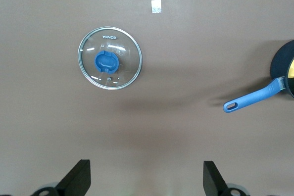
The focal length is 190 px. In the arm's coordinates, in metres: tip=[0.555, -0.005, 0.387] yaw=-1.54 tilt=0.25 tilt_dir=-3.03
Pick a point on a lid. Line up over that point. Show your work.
Lid: at (110, 57)
Where the gripper would land: (152, 67)
Error right in the picture ≈ -0.107 m
Error up in the picture ≈ 0.035 m
Picture right, in the arm's axes = (cos(yaw), sin(yaw)) = (cos(-1.54), sin(-1.54)) = (0.031, -1.000)
Picture up, in the arm's axes = (-sin(yaw), cos(yaw)) = (1.000, 0.031)
Move = error right × picture right + error up × picture up = -0.107 × (0.031, -1.000) + 0.035 × (1.000, 0.031) = (0.032, 0.108) m
New position = tip + move = (0.555, -0.005) + (0.032, 0.108) = (0.587, 0.103) m
Length of the move = √(0.032² + 0.108²) = 0.113 m
Lined up to begin with (within 0.02 m)? 0.113 ≥ 0.02, so no
